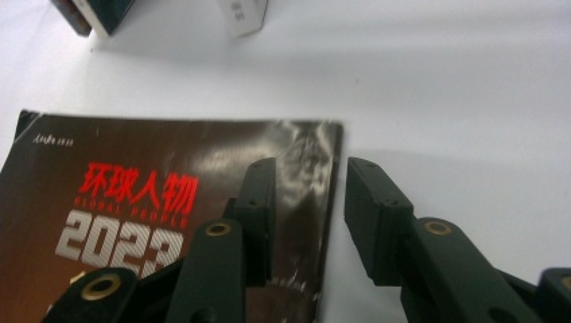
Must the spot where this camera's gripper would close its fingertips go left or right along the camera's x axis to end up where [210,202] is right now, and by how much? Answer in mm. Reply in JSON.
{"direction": "left", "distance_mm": 43}

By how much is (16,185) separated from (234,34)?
16.6 centimetres

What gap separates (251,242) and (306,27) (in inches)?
4.80

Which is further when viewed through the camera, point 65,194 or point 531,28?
point 65,194

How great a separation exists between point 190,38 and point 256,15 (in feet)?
0.171

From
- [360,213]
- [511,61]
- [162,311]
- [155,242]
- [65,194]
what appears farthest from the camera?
[65,194]

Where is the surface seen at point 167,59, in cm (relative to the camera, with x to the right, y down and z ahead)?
(-7.3, -6.3, 18.1)

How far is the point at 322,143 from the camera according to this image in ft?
0.416

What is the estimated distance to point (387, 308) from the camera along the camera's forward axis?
0.337 feet

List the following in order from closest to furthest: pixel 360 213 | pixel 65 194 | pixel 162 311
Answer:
pixel 162 311, pixel 360 213, pixel 65 194

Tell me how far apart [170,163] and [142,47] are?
0.314 ft

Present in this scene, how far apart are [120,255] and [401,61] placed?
0.159 meters

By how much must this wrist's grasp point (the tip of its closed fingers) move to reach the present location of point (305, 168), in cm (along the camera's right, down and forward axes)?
(0.0, -0.4, 1.2)

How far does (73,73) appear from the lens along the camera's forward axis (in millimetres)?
210

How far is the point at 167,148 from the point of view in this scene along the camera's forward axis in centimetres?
15.2

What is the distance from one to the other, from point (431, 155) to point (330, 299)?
0.221ft

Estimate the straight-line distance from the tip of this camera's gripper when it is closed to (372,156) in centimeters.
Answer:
3.0

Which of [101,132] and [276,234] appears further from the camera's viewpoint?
[101,132]

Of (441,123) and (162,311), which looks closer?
(162,311)

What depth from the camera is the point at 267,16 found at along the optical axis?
0.163m

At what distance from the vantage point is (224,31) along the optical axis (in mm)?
172

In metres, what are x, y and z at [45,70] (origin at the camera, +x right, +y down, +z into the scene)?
(-0.185, -0.070, 0.223)

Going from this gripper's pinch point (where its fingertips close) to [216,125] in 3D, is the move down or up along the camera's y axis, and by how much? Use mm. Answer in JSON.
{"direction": "up", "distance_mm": 25}

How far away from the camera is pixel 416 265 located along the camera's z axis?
0.064m

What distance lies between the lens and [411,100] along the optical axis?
0.123 m

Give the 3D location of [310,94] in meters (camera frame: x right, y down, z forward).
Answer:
(0.012, -0.032, 0.139)

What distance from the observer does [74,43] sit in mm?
221
